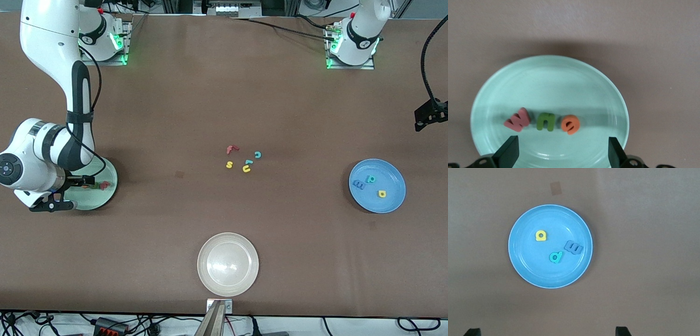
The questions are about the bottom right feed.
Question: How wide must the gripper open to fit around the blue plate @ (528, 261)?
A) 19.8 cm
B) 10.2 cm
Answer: A)

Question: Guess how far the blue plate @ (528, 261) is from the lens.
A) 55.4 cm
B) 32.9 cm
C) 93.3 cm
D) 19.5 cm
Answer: A)

